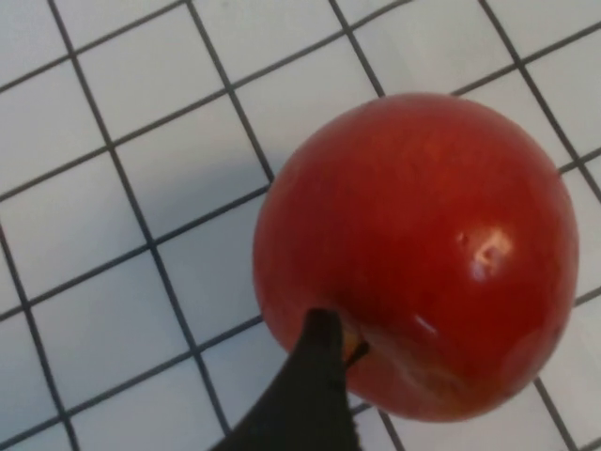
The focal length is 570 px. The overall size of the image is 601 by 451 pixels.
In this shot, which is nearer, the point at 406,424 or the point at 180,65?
the point at 406,424

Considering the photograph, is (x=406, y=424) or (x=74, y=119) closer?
(x=406, y=424)

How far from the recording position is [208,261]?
206mm

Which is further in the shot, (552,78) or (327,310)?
(552,78)

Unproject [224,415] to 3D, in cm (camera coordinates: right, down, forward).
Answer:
(-2.5, 6.3, 19.5)

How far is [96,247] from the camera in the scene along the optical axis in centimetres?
21.1

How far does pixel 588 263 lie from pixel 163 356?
146 millimetres

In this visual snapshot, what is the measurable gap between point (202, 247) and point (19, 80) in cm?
10.0

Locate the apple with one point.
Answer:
(418, 254)

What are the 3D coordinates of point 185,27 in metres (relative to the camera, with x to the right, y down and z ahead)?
(-0.043, -0.079, 0.219)

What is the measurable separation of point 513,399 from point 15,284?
7.07 inches

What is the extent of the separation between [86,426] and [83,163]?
0.10 m

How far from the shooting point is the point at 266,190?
20.6 centimetres

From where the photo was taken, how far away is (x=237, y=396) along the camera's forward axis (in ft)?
0.64

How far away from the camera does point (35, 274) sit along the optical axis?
212 mm

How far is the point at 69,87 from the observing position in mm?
221

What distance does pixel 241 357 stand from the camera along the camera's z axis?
0.20 m

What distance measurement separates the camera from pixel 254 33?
0.21 metres
